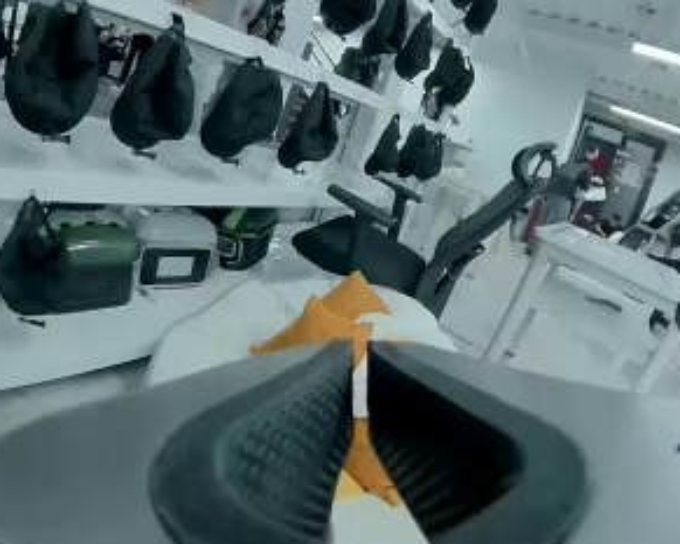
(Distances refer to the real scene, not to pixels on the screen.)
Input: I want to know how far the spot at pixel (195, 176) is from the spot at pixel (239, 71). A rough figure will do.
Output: 32 cm.
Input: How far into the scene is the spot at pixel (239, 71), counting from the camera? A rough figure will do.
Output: 68 cm.
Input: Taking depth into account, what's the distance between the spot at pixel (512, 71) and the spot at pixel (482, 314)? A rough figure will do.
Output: 423 cm.
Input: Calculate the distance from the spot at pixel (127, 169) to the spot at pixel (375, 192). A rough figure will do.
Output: 110 cm.
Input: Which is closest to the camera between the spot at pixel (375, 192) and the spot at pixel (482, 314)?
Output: The spot at pixel (375, 192).
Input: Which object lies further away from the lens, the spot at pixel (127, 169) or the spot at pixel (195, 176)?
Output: The spot at pixel (195, 176).
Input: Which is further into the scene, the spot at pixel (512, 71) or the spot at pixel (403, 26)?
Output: The spot at pixel (512, 71).
